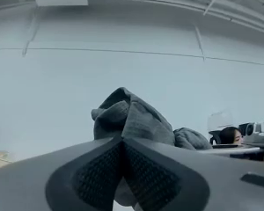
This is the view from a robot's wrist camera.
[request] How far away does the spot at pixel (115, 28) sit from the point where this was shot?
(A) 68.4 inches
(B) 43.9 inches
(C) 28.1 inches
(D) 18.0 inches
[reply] (A) 68.4 inches
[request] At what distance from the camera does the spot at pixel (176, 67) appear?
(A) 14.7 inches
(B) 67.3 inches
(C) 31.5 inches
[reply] (B) 67.3 inches
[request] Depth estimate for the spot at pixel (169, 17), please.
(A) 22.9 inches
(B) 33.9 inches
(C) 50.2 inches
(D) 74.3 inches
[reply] (D) 74.3 inches
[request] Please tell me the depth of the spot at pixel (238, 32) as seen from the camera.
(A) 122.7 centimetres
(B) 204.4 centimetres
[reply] (B) 204.4 centimetres
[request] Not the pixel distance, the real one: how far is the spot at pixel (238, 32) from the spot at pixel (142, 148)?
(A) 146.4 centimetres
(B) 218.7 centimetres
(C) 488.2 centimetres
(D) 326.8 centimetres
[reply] (D) 326.8 centimetres
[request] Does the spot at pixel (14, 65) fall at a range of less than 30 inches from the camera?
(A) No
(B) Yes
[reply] (A) No
